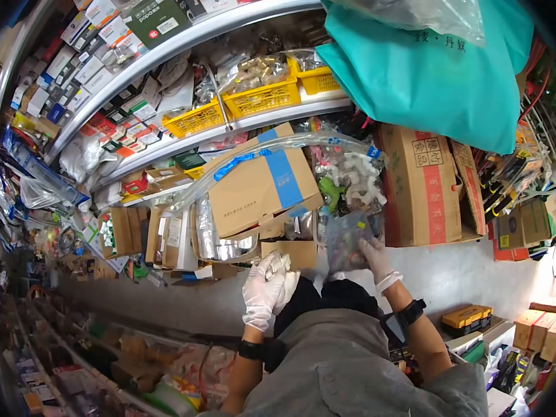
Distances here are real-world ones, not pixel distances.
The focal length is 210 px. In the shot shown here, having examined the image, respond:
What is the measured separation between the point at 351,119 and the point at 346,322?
0.618 meters

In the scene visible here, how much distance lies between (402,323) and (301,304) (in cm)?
92.7

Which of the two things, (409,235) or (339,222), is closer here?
(409,235)

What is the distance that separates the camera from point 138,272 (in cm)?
154.6

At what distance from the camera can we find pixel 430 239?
35.6 cm

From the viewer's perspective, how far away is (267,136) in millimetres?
674

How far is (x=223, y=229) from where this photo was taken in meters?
0.653

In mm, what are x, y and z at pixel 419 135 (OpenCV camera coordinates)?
(333, -173, 400)

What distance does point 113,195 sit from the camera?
3.367 ft

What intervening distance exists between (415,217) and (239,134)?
2.116ft

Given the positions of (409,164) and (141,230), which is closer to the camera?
(409,164)

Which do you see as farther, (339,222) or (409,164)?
(339,222)

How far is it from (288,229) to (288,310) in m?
0.659

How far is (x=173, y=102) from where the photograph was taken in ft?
1.728

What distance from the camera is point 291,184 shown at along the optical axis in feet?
2.007

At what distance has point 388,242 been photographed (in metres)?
0.581

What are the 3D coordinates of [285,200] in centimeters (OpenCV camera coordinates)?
(2.0, -2.3, 60.7)

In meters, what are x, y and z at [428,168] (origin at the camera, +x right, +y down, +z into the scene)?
(0.332, -0.089, 0.379)

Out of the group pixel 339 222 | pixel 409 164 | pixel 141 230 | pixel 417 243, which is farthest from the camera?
pixel 141 230

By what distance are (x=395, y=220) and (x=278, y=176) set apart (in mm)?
360

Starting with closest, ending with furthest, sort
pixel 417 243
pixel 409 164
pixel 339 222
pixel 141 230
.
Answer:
1. pixel 417 243
2. pixel 409 164
3. pixel 339 222
4. pixel 141 230

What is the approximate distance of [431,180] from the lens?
0.373m

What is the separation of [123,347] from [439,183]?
5.911ft
